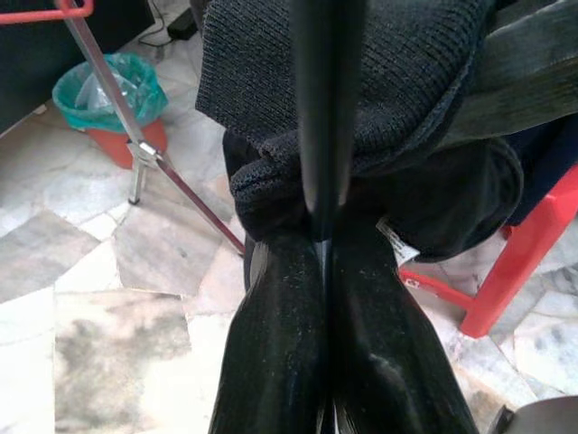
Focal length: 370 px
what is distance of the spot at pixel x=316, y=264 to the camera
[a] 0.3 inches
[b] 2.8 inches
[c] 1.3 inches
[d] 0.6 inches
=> b
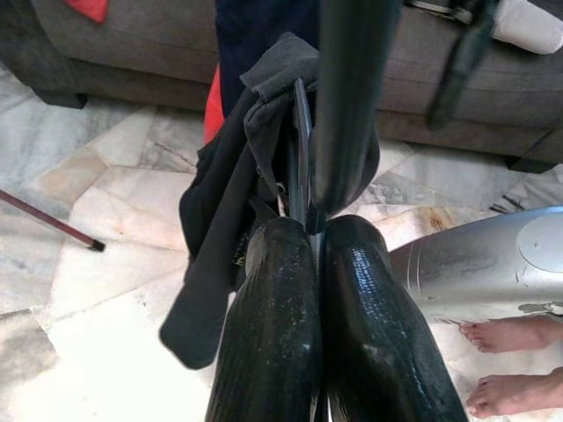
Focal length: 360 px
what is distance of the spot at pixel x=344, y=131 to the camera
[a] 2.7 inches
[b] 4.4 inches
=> a
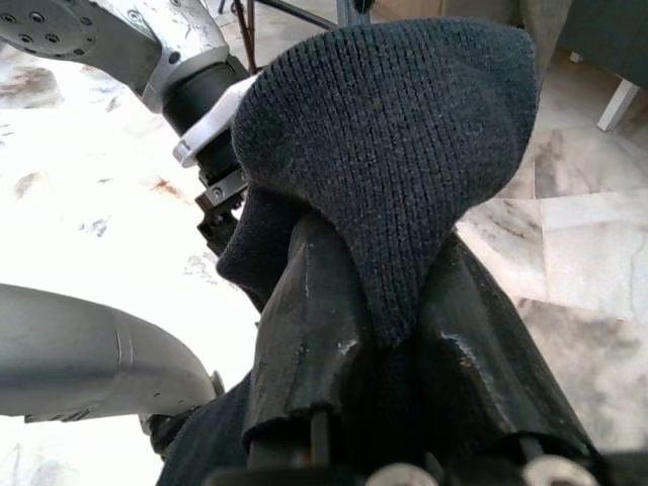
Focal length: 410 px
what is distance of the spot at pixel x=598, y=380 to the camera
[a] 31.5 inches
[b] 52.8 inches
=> a
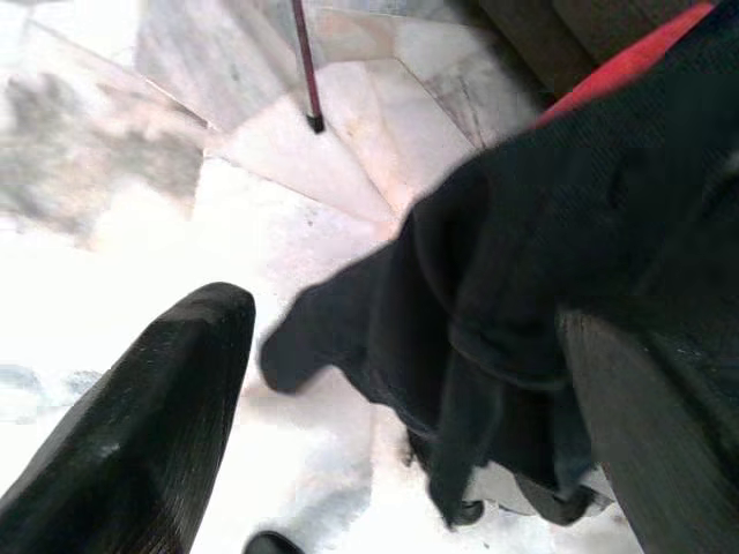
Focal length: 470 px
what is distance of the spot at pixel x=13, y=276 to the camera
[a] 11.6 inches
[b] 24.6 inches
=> b
